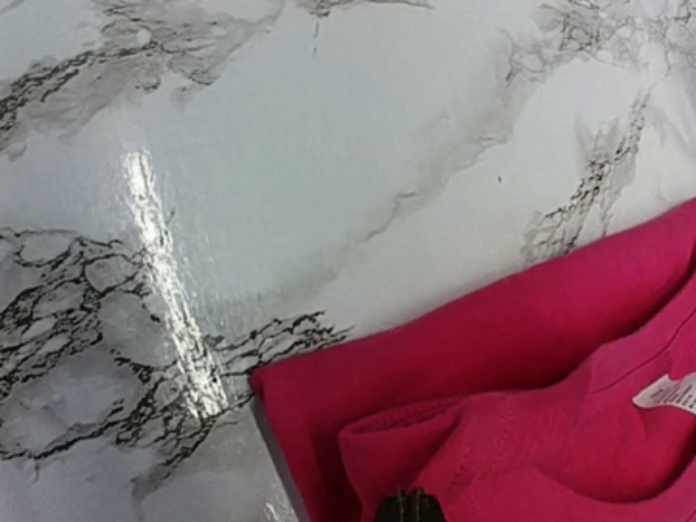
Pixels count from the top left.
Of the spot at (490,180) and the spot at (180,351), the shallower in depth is the spot at (180,351).
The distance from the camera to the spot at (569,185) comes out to 19cm.
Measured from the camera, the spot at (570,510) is 16cm away.
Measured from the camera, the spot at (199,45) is 14cm away.
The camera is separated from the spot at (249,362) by 14cm.
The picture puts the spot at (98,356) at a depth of 12cm.
